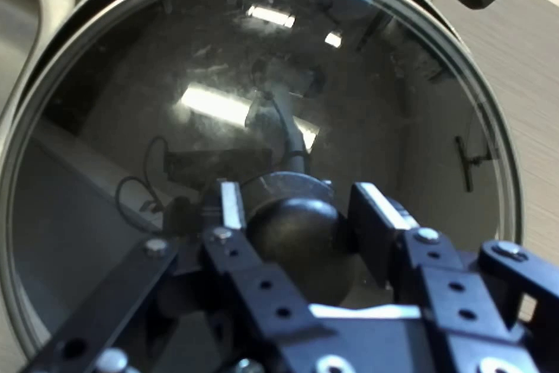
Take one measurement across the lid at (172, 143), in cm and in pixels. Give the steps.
Real span ≈ 23.8 cm
Edge pixels: (1, 182), (479, 75)
Apparent span = sqrt((479 - 1)^2 + (182 - 75)^2) = 490 px
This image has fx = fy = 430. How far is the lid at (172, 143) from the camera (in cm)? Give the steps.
Distance from the camera = focal length * real span / apparent span = 430 * 23.8 / 490 = 20.9 cm
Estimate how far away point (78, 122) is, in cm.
21.5
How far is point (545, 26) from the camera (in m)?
0.318
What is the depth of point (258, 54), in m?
0.218
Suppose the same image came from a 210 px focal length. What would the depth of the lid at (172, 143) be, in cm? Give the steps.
Distance from the camera = focal length * real span / apparent span = 210 * 23.8 / 490 = 10.2 cm
